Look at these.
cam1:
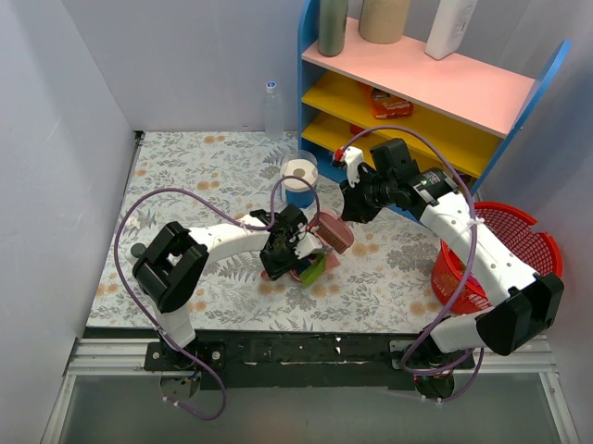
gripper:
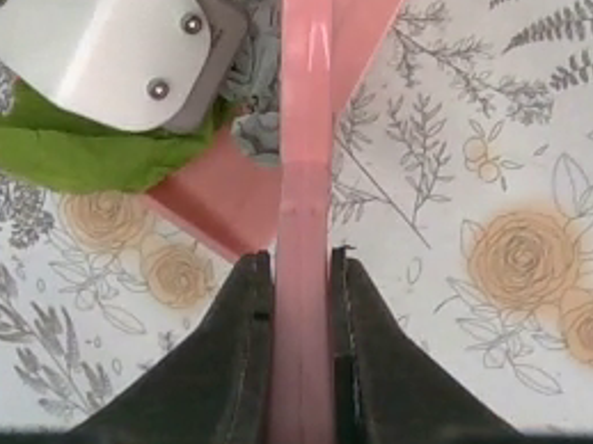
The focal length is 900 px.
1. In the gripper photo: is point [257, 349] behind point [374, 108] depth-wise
nope
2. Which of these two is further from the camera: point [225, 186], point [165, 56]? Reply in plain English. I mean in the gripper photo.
That would be point [225, 186].
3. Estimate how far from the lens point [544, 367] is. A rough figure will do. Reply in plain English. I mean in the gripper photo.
Somewhere near 363 millimeters.
